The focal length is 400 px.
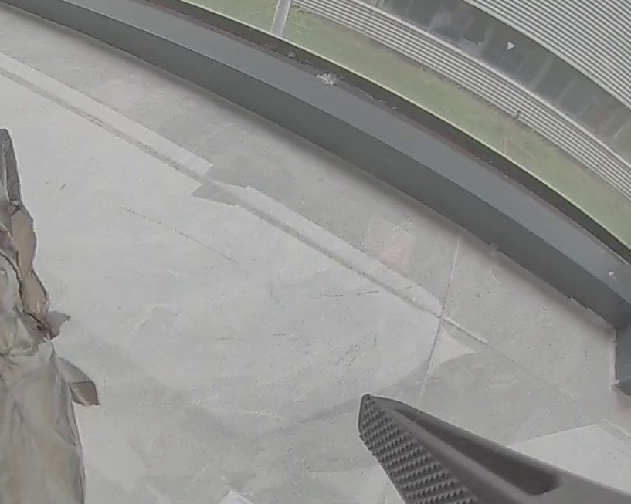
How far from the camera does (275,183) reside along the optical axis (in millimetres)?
411

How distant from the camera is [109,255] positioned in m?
0.309

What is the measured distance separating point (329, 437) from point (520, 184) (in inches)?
14.16

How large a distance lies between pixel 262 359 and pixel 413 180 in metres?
0.255

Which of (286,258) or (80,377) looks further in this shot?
(286,258)

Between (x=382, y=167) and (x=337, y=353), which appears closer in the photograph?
(x=337, y=353)

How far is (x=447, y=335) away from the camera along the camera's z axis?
1.302ft

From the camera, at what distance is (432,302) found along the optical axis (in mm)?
409

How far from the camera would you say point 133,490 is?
0.238 metres

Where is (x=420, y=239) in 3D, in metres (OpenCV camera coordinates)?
(0.111, -0.012, 0.443)

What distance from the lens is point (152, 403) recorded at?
0.270 m

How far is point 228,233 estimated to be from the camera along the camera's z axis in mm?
364

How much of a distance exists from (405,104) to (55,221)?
406mm

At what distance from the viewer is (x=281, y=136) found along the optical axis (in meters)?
0.449

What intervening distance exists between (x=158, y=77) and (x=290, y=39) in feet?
0.563

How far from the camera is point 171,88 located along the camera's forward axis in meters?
0.431

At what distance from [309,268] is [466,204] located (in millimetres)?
197

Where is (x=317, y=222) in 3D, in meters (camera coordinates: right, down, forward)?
(0.002, -0.028, 0.406)

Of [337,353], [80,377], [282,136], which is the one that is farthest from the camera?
[282,136]

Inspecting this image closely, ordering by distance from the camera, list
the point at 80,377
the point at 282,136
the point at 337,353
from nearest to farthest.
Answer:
the point at 80,377
the point at 337,353
the point at 282,136

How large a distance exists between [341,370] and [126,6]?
49.7 cm

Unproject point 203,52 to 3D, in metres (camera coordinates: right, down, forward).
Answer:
(-0.118, -0.232, 0.420)
